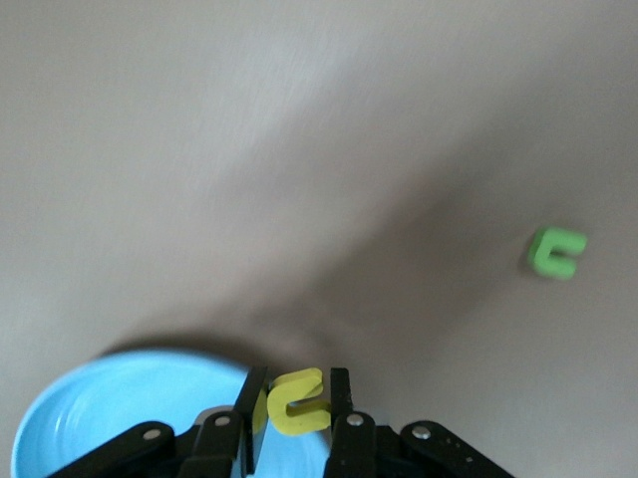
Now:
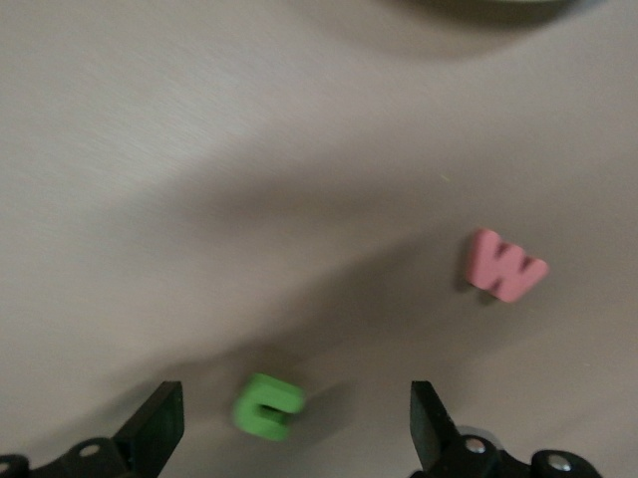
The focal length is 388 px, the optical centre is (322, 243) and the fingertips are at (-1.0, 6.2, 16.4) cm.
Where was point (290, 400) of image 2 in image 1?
[575, 243]
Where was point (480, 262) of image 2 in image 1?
out of view
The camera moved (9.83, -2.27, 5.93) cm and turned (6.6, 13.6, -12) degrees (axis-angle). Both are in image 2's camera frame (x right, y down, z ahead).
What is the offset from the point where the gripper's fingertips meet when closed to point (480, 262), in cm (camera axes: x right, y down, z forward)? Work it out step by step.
Same point in image 1: out of view, so can't triangulate
Depth ≈ 16.4 cm
Right of the camera = (x − centre x) × depth / focal length = (480 − 322) × 16.4 / 388 = 6.7 cm
Down from the camera = (y − centre y) × depth / focal length = (262 − 243) × 16.4 / 388 = 0.8 cm
Offset = (right, down, depth) − fingertips = (6.7, 0.8, 16.4) − (-1.0, 6.2, 16.4) = (7.7, -5.4, 0.0) cm
Would closing now pinch that exact spot? no
